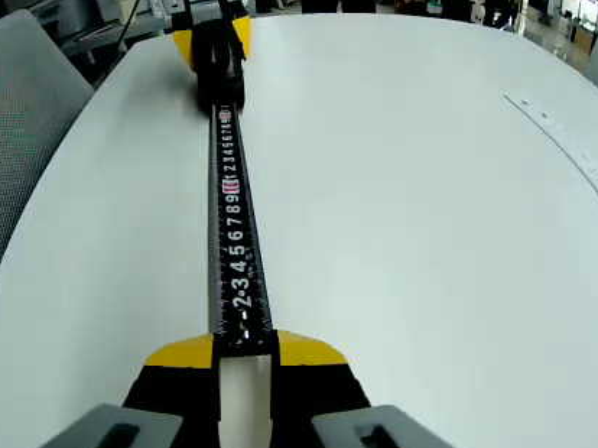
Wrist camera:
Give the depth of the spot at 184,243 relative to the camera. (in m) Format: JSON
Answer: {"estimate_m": 0.186}
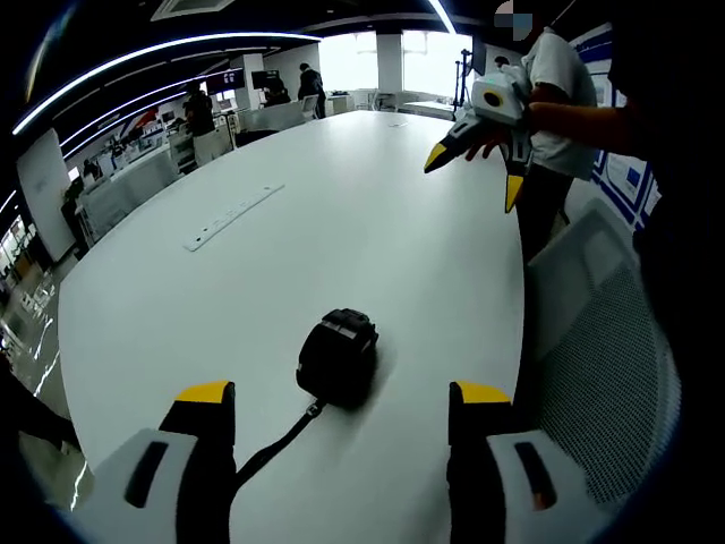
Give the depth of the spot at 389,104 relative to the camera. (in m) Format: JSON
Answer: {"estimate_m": 4.360}
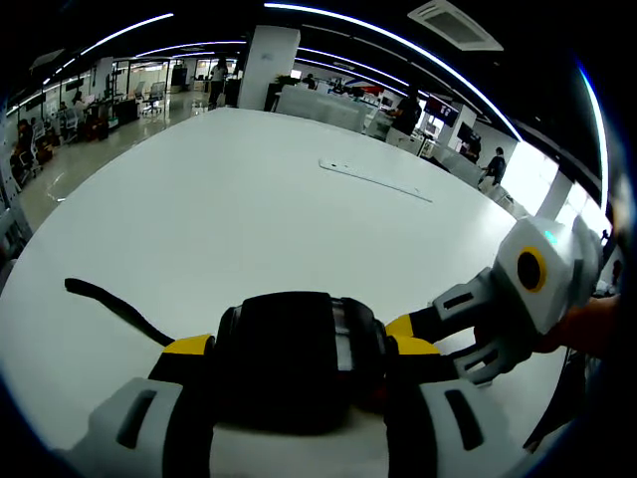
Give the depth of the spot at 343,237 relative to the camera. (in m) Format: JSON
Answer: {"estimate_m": 0.256}
